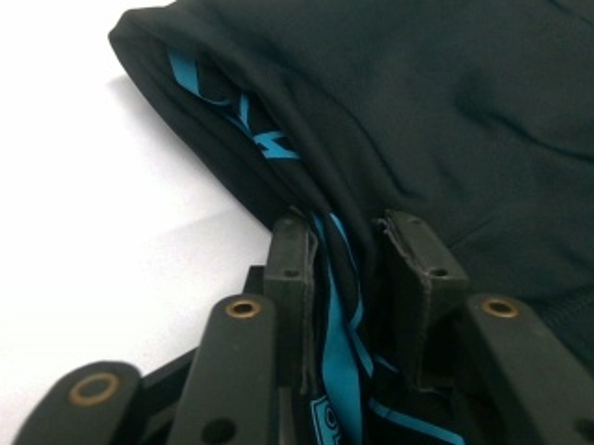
| the surface at <82, 394> range from camera | 2.1 inches |
| the surface at <221, 88> depth | 3.4 inches |
| the surface at <301, 364> depth (from camera) | 3.0 inches |
| camera range to the surface at <333, 418> | 3.3 inches |
| farther of the surface at <116, 414> and the surface at <455, 358> | the surface at <455, 358> |
| the surface at <114, 403> distance to camera | 2.1 inches |
